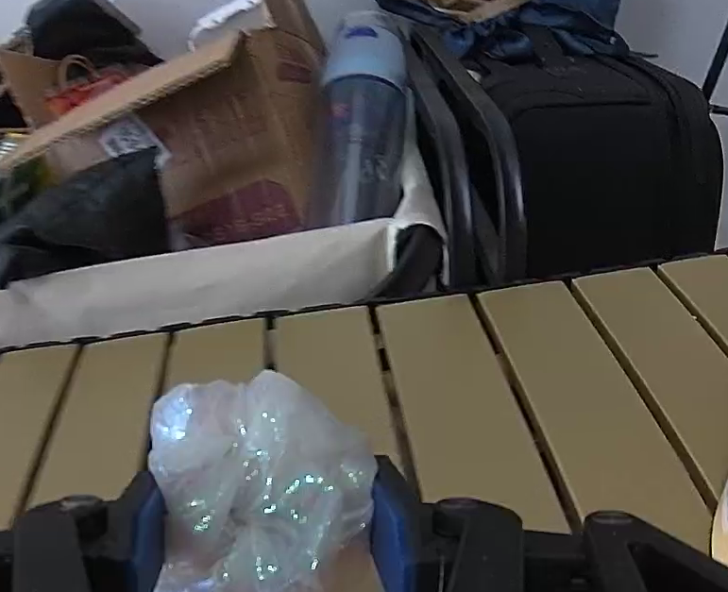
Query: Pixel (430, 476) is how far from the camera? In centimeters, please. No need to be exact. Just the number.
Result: 29
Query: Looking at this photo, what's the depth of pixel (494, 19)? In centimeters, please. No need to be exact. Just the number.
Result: 73
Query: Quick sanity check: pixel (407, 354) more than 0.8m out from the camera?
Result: No.
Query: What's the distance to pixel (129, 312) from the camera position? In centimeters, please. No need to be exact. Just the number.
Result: 43
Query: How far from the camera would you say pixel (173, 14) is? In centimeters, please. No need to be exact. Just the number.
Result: 73
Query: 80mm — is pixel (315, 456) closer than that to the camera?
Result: No.
